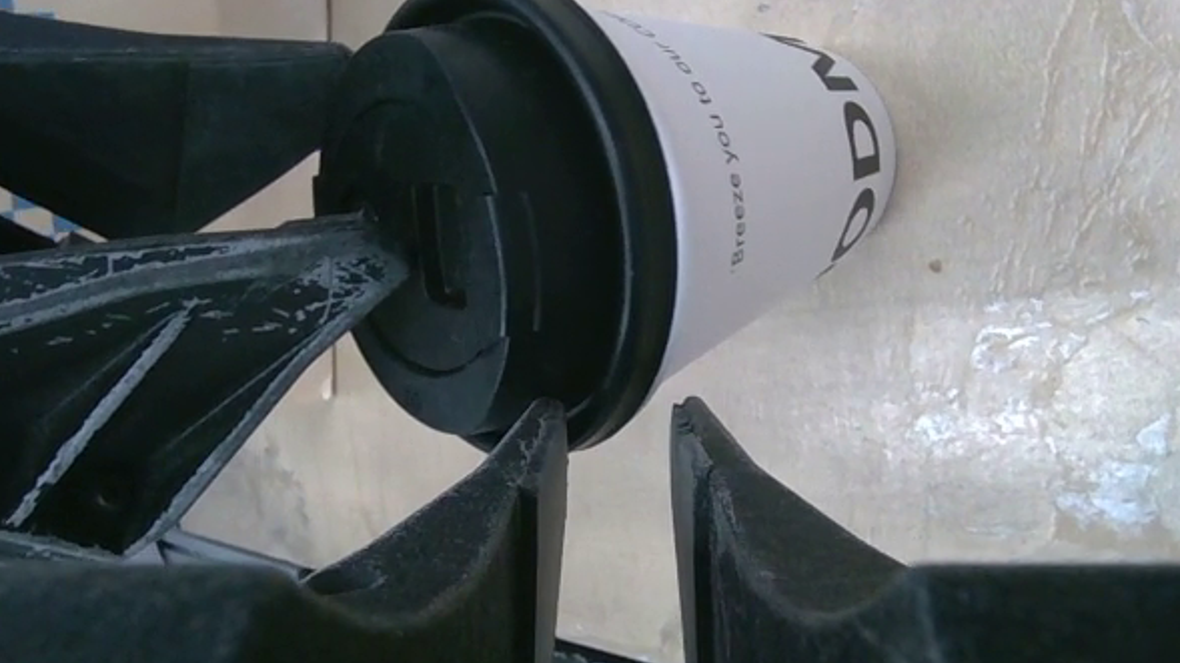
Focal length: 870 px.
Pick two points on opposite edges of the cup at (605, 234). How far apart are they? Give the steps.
True size ≈ 10.5 cm
Opposite edges: (322, 168), (808, 282)
Size in pixels = √((808 − 322)² + (282 − 168)²) = 499 px
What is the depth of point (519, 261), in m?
0.146
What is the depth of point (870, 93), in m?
0.210
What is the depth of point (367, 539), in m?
0.488
